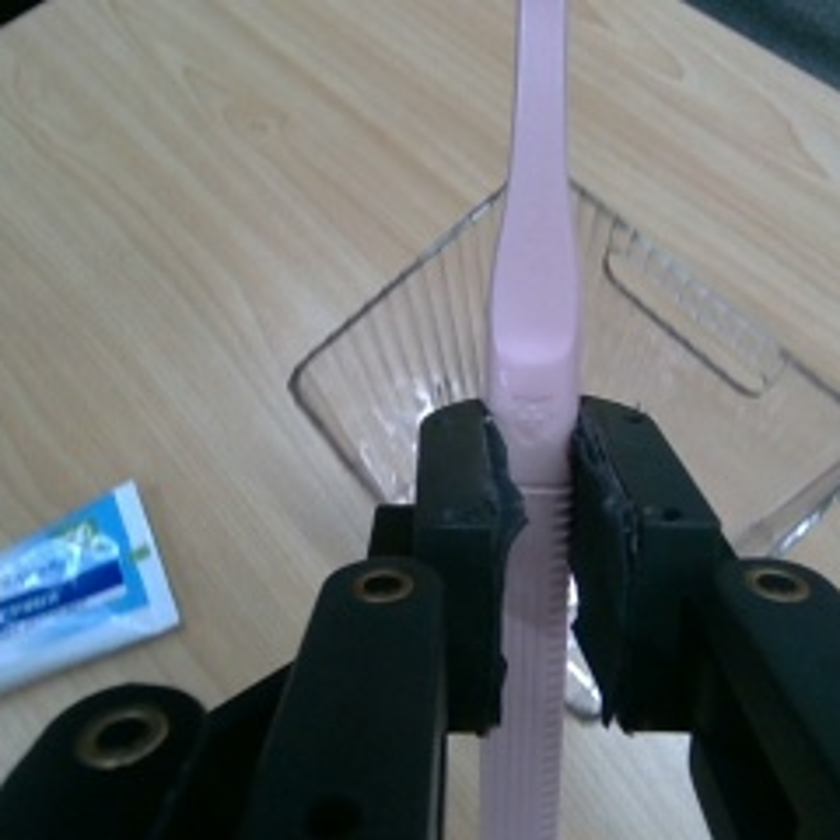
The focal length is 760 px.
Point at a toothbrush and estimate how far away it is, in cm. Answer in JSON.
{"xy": [533, 274], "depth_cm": 10.0}
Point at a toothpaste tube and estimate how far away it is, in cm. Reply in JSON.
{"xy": [61, 600], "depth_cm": 26.2}
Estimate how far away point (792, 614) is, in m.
0.066
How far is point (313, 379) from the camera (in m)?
0.193
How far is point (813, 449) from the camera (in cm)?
19.1
